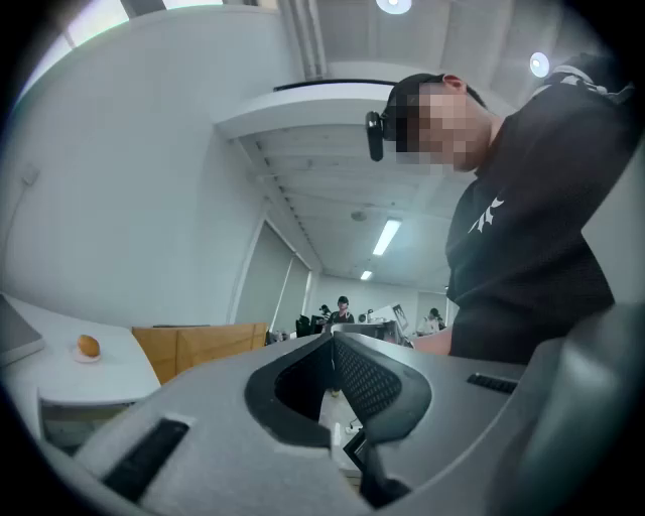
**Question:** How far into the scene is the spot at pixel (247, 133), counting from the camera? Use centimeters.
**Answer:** 98.6

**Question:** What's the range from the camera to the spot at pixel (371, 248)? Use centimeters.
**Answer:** 278.0

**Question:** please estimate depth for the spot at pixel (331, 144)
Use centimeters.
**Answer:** 121.8

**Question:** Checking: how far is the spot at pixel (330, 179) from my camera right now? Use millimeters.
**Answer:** 1612

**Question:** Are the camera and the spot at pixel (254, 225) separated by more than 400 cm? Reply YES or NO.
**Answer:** NO

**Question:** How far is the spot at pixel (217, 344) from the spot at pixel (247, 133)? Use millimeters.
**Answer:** 2022

